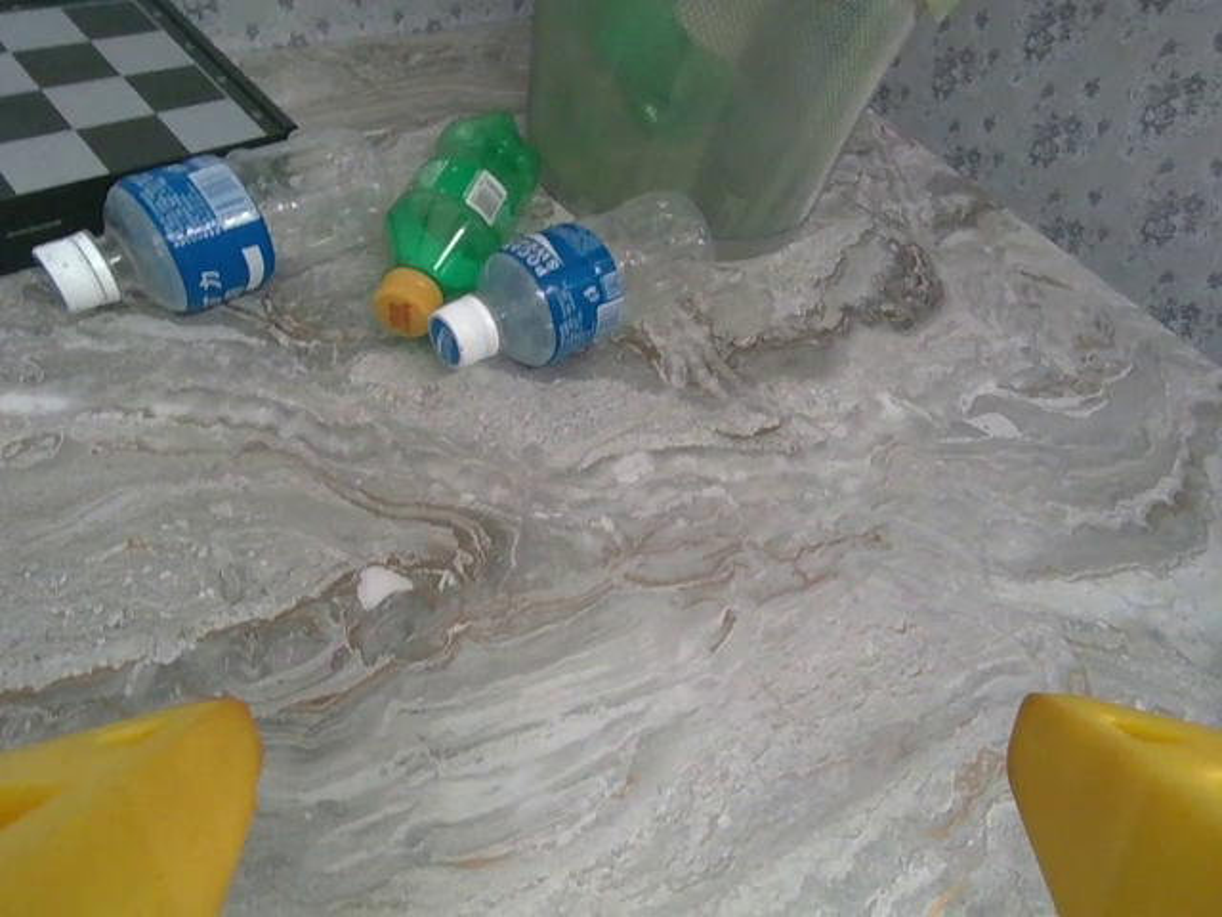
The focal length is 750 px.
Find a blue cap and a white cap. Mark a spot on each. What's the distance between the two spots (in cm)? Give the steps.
Blue cap: at (461, 333), depth ≈ 34.5 cm
White cap: at (79, 274), depth ≈ 32.0 cm
Offset across the image ≈ 16.2 cm
Depth offset = 34.5 − 32.0 = 2.5 cm
Distance = √(offset across the image² + depth offset²) = √(16.2² + 2.5²) = 16.4 cm
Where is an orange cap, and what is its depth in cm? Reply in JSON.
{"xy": [405, 300], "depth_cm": 35.2}
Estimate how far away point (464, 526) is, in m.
0.334
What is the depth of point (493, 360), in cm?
39.7
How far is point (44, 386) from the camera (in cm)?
33.1
